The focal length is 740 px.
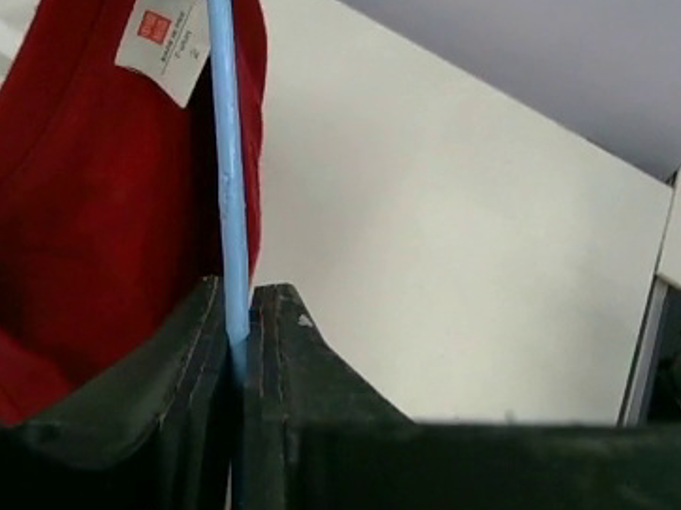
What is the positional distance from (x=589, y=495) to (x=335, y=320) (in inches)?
17.51

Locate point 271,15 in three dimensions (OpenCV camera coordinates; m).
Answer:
(-0.066, -0.229, 0.690)

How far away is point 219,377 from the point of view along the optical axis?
0.347 ft

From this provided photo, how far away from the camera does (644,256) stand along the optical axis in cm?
62.9

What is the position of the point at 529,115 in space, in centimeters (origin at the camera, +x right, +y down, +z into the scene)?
(18.0, -13.5, 72.0)

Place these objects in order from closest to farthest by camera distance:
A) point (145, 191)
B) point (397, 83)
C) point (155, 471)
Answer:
point (155, 471) < point (145, 191) < point (397, 83)

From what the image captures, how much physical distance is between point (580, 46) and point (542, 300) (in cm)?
29.9

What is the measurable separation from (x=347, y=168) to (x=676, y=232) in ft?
0.995

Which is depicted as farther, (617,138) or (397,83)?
(617,138)

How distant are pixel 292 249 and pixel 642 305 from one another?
0.916 ft

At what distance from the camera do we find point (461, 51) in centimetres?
77.5

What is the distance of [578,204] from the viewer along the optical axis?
0.648 metres

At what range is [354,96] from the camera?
645 millimetres

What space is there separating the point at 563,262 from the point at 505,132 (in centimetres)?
15.3

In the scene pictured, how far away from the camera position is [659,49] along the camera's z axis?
69.5 centimetres

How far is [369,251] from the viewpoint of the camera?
52.7 centimetres

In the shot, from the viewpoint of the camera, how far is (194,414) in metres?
0.088

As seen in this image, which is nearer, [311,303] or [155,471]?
[155,471]

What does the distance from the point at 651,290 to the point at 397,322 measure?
0.237 m

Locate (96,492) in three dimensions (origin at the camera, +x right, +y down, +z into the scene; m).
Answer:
(-0.016, 0.015, 0.047)

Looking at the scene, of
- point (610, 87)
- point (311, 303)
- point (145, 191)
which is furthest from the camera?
point (610, 87)

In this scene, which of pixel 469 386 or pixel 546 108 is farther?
pixel 546 108

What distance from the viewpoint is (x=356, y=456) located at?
0.119 ft
